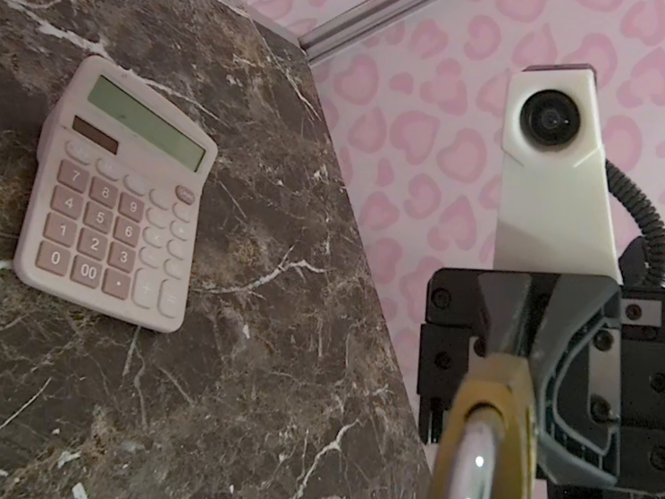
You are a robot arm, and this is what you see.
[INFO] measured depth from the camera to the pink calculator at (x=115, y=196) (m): 0.421
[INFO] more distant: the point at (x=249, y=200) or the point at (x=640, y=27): point at (x=640, y=27)
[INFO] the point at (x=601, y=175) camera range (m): 0.205
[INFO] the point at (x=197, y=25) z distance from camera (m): 0.619
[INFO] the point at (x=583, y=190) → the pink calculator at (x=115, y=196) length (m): 0.313
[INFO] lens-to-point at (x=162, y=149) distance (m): 0.462
